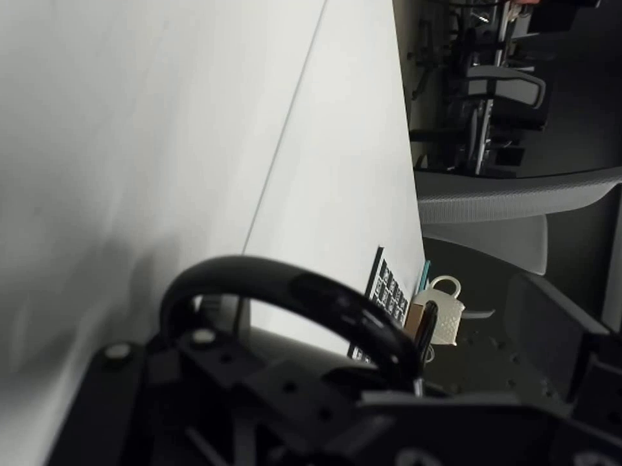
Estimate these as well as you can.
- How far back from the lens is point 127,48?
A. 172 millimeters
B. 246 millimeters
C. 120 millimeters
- C.
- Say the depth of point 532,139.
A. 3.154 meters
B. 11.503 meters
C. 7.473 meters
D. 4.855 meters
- D.
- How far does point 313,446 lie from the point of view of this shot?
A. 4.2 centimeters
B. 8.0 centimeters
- B.
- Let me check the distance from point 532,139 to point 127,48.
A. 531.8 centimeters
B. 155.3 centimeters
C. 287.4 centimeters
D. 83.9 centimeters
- A.
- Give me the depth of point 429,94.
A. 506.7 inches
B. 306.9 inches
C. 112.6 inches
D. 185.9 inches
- D.
